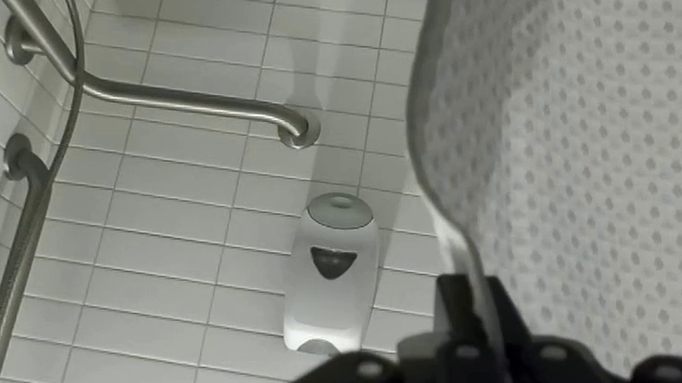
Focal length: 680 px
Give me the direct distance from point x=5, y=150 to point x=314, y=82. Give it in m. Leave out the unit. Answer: 0.57
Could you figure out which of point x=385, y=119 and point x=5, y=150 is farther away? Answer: point x=385, y=119
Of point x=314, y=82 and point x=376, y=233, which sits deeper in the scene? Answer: point x=314, y=82
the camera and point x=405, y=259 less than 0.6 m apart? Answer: Nope.
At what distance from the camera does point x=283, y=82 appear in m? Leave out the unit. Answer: 1.37
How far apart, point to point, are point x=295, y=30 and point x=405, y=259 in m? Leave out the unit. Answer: 0.53
